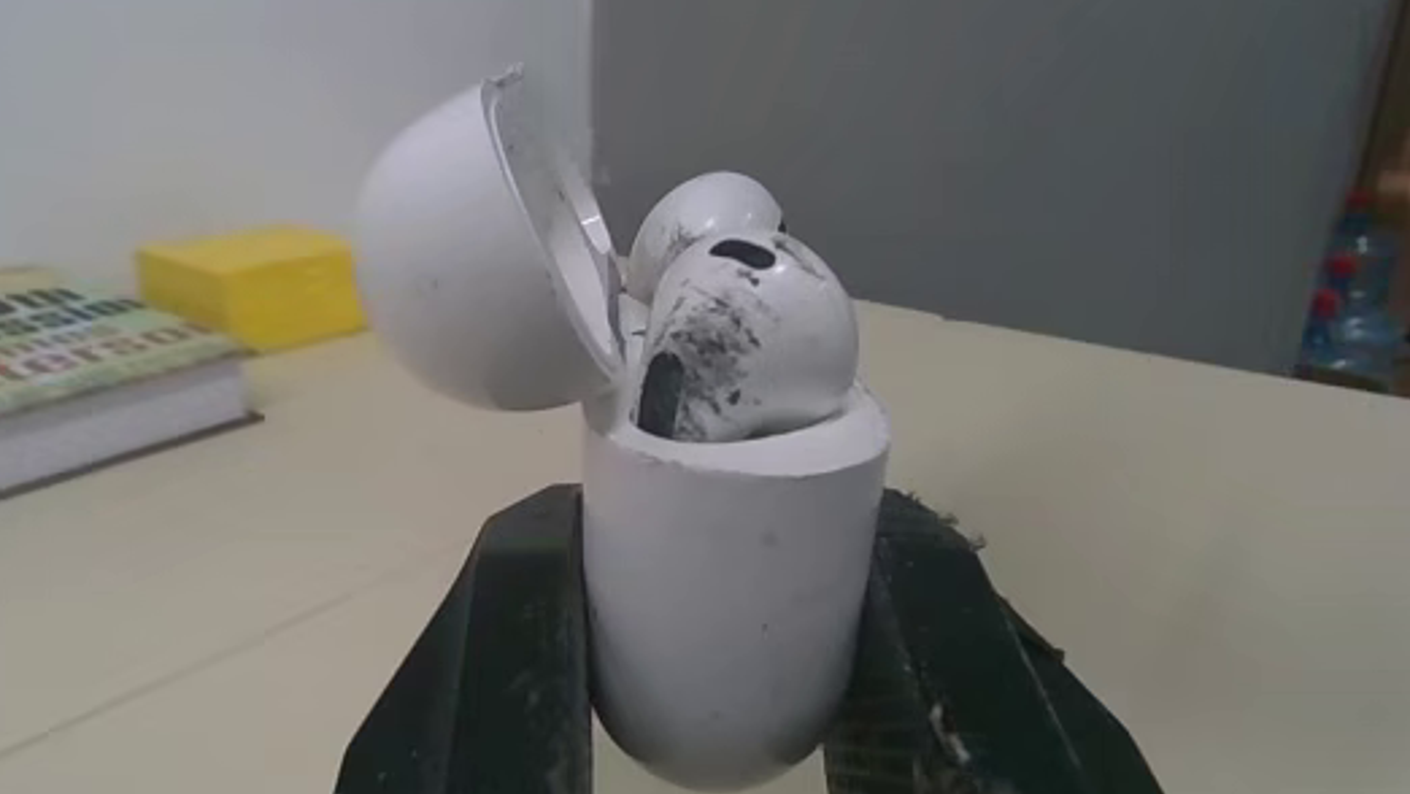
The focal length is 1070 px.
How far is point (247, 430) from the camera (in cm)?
45.8
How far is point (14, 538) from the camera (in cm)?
36.6
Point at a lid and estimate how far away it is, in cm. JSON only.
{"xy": [482, 241], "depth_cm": 6.1}
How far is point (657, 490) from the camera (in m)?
0.065
